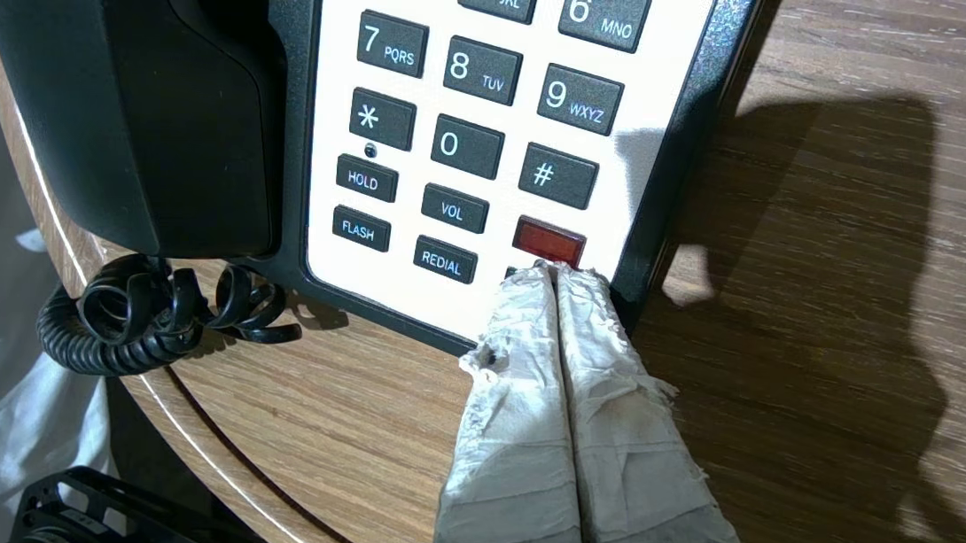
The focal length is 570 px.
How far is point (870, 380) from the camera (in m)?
0.132
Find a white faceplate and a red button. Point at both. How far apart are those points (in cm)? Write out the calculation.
White faceplate: pixel (507, 124), depth ≈ 11.7 cm
Red button: pixel (549, 242), depth ≈ 12.5 cm
Difference in the image plane ≈ 2.5 cm
Depth difference = 12.5 - 11.7 = 0.8 cm
Straight-line distance = sqrt(difference in the image plane^2 + depth difference^2) = sqrt(2.5^2 + 0.8^2) = 2.6 cm
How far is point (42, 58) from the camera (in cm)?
11.2
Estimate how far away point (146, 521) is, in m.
0.428
